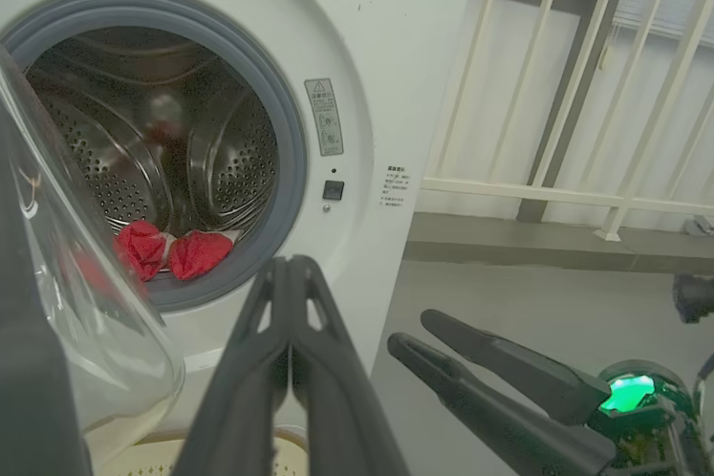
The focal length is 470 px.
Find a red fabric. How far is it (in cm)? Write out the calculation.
Location: (200, 249)
Opposite edges: (171, 269), (222, 235)
Size in pixels = sqrt((222 - 171)**2 + (269 - 235)**2) = 61 px
True size ~ 7.3 cm
Distance from the camera = focal length * true size / size in pixels = 470 * 7.3 / 61 = 56.2 cm
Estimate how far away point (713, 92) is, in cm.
149.4
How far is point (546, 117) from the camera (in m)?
1.53
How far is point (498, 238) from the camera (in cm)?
148.6
